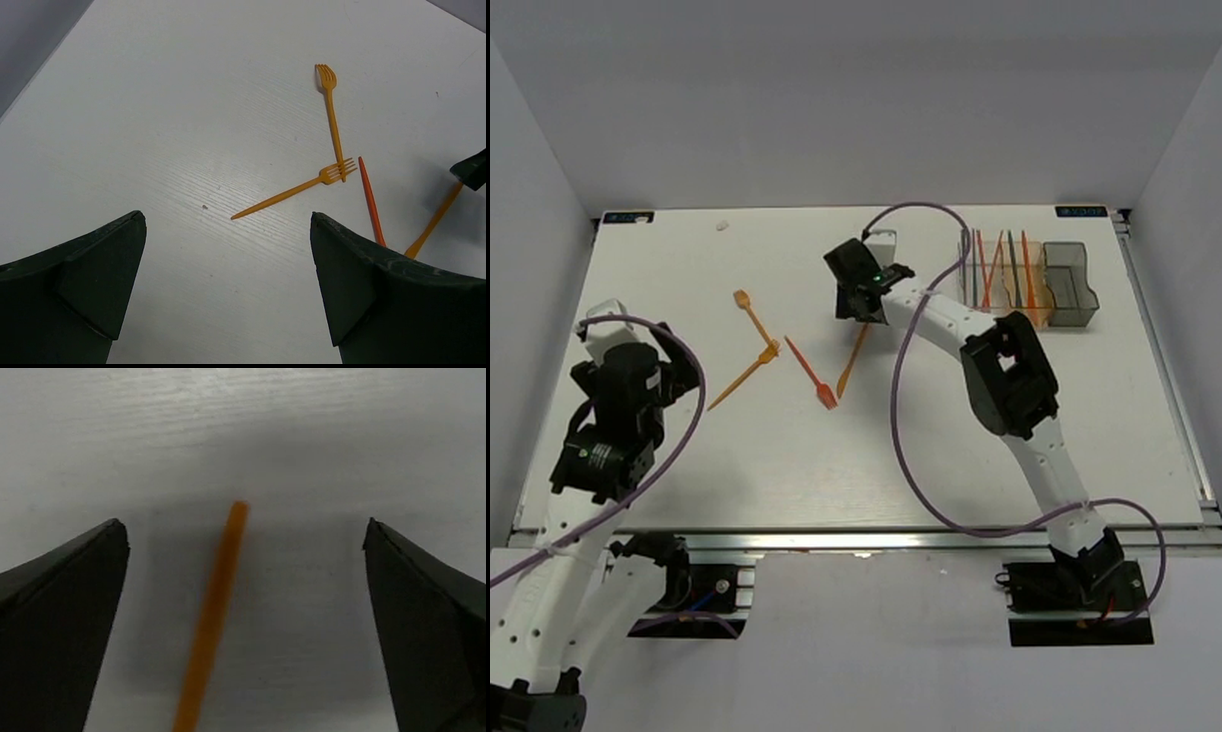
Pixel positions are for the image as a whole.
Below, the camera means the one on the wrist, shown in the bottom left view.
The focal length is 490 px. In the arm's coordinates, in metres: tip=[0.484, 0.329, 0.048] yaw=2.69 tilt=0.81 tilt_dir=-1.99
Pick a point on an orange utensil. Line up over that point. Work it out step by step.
Orange utensil: pixel (207, 646)
Where the gripper would land: (250, 520)
Error right in the image ≈ -0.016 m
Error up in the image ≈ -0.048 m
Image right, in the arm's axes = (cos(yaw), sin(yaw)) = (cos(2.69), sin(2.69)) = (-0.900, 0.436)
Image up, in the arm's axes = (-sin(yaw), cos(yaw)) = (-0.436, -0.900)
Move = error right × image right + error up × image up = -0.016 × (-0.900, 0.436) + (-0.048) × (-0.436, -0.900) = (0.035, 0.036) m
Goal = tip + move = (0.484, 0.329) + (0.035, 0.036) = (0.519, 0.365) m
Length of the move = √(0.035² + 0.036²) = 0.050 m
Already lined up (within 0.02 m)? 0.050 ≥ 0.02, so no
